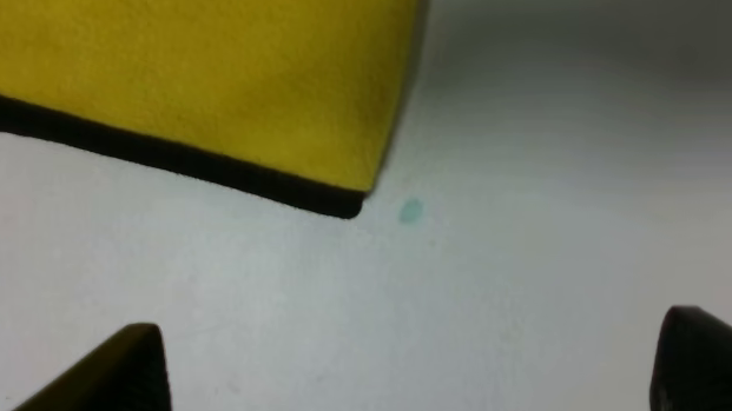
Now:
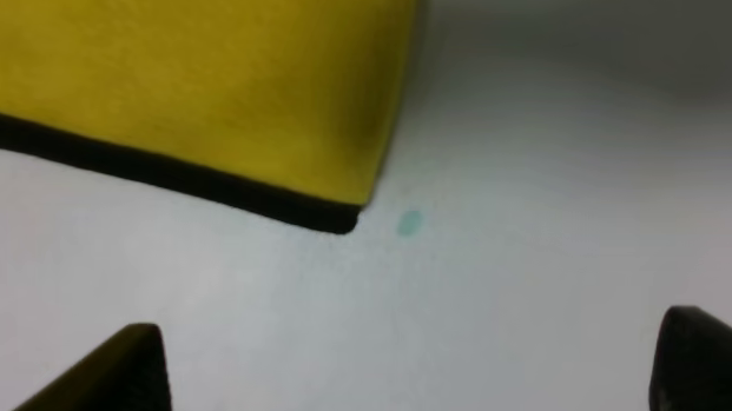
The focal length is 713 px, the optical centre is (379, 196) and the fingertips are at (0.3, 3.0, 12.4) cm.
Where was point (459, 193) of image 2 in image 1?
[457, 184]
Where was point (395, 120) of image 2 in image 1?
[397, 113]
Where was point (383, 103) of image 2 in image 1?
[387, 97]
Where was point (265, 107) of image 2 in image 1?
[276, 99]
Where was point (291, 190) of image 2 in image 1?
[301, 176]
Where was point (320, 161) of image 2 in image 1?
[327, 150]
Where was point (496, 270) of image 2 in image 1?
[492, 257]
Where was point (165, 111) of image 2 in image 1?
[186, 104]
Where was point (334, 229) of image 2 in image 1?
[340, 213]
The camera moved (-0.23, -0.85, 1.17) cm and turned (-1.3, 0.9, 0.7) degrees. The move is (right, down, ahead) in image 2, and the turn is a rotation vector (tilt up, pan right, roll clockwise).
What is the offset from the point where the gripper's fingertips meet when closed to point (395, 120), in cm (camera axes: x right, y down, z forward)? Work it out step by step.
Same point in image 1: (397, 113)
Lens distortion: small
With the camera's turn undone = (397, 113) rotated by (1.3, -0.9, -0.7) degrees = (385, 96)
Parallax in y = 96 - 120 = -24 px
Pixels from centre = 96 - 196 = -100 px
Depth = (focal length * move down - pixels from centre * move ahead) / parallax = (713 * (-0.85) - (-100) * 1.17) / (-24) = (-606.05 - (-117)) / (-24) = -489.05 / (-24) = 20.4 cm
Right of the camera = (x - centre x) * depth / focal length = (395 - 379) * 20.4 / 713 = 0.5 cm
Down from the camera = (y - centre y) * depth / focal length = (120 - 196) * 20.4 / 713 = -2.2 cm
Offset = (right, down, depth) - fingertips = (0.5, -2.2, 20.4) - (0.3, 3.0, 12.4) = (0.2, -5.2, 8.0) cm
Between the fingers? no
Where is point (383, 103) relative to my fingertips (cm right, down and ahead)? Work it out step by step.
Same point in image 1: (387, 97)
Lens distortion: small
With the camera's turn undone = (387, 97) rotated by (1.3, -0.9, -0.7) degrees = (374, 80)
Parallax in y = 80 - 103 = -23 px
Pixels from centre = 80 - 196 = -116 px
Depth = (focal length * move down - pixels from centre * move ahead) / parallax = (713 * (-0.85) - (-116) * 1.17) / (-23) = (-606.05 - (-135.72)) / (-23) = -470.33 / (-23) = 20.4 cm
Right of the camera = (x - centre x) * depth / focal length = (383 - 379) * 20.4 / 713 = 0.1 cm
Down from the camera = (y - centre y) * depth / focal length = (103 - 196) * 20.4 / 713 = -2.7 cm
Offset = (right, down, depth) - fingertips = (0.1, -2.7, 20.4) - (0.3, 3.0, 12.4) = (-0.2, -5.7, 8.0) cm
Between the fingers? no
